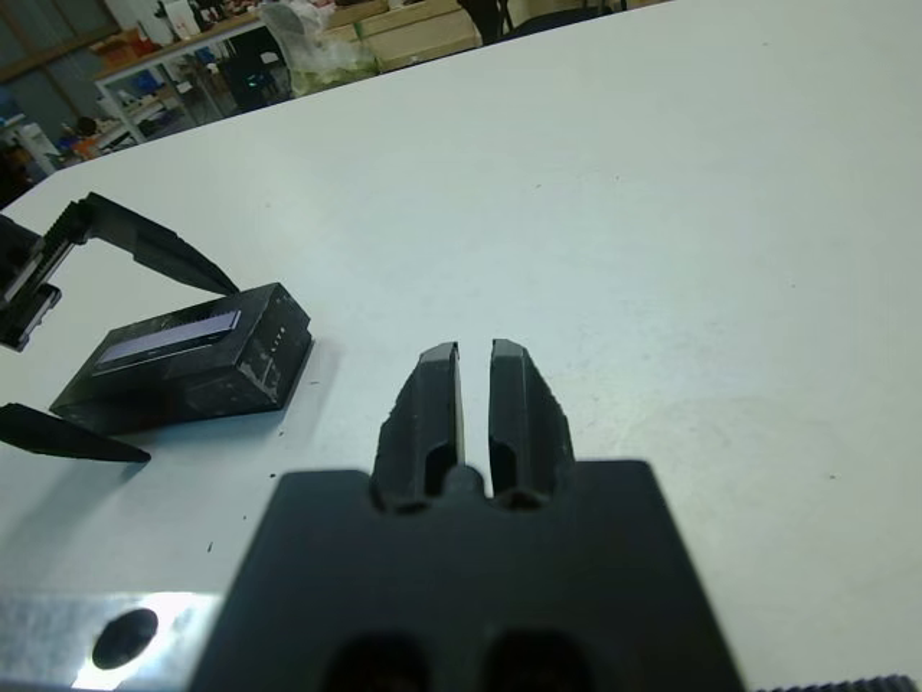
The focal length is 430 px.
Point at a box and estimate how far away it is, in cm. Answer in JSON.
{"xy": [216, 379], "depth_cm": 18.4}
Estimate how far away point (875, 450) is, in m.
0.126
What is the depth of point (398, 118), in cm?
44.6
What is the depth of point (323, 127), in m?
0.487
